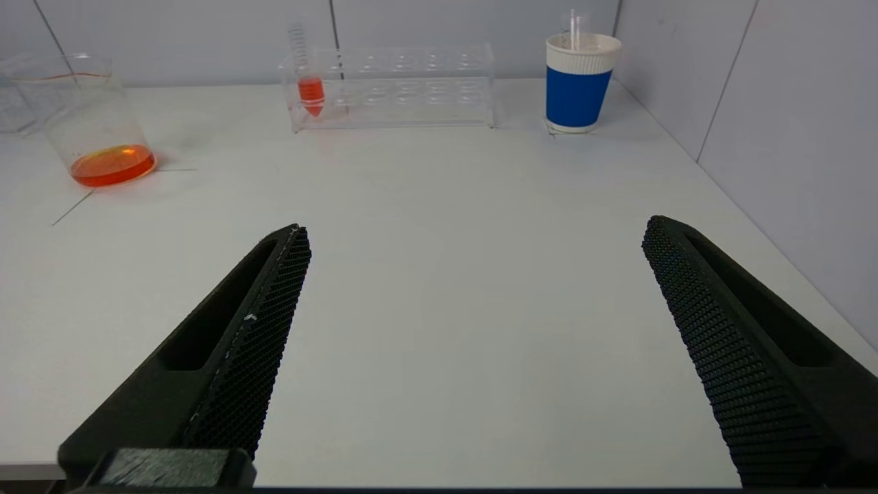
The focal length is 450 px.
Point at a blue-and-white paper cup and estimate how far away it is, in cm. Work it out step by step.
Location: (577, 67)
Edges: (583, 33), (583, 132)
Apparent size = 132 − 33 = 99 px
Actual size ≈ 10.8 cm
Depth = focal length × actual size ÷ apparent size = 450 × 10.8 ÷ 99 = 49.1 cm
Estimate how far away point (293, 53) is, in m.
0.60
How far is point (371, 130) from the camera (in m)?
0.52
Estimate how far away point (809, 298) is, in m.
0.30
